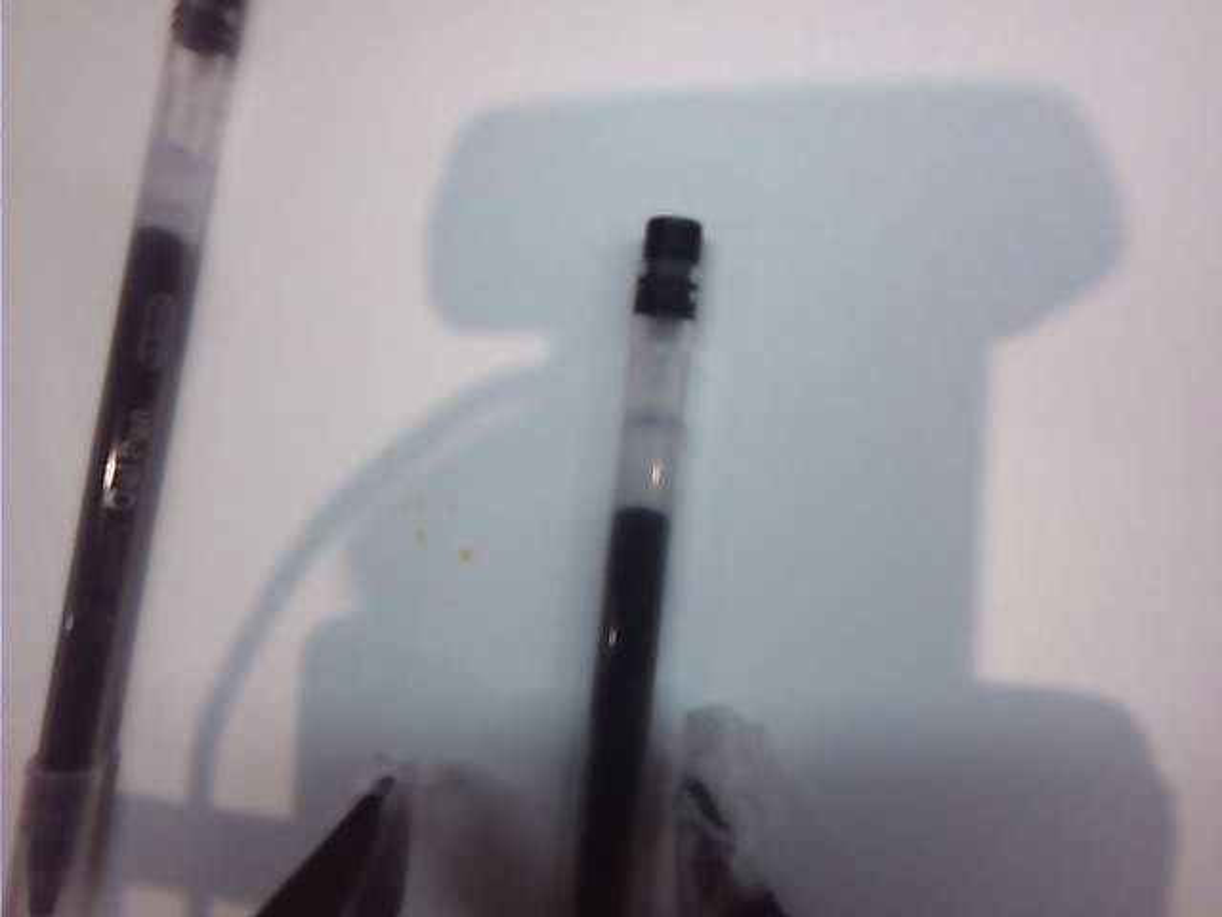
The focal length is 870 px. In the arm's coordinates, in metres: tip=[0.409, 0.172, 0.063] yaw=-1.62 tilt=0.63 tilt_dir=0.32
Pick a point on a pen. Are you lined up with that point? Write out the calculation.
Pen: at (640, 574)
Where the gripper would land if lowered vertically: (584, 752)
Gap right in the picture ~ 0.007 m
Gap up in the picture ~ 0.023 m
Picture right, in the arm's axes = (cos(yaw), sin(yaw)) = (cos(-1.62), sin(-1.62)) = (-0.049, -0.999)
Picture up, in the arm's axes = (-sin(yaw), cos(yaw)) = (0.999, -0.049)
Move = gap right * picture right + gap up * picture up = 0.007 * (-0.049, -0.999) + 0.023 * (0.999, -0.049) = (0.023, -0.008) m
New position = tip + move = (0.409, 0.172) + (0.023, -0.008) = (0.432, 0.164) m
Distance to move = sqrt(0.023**2 + (-0.008)**2) = 0.024 m
Lined up (within 0.02 m)? 0.024 >= 0.02, so no
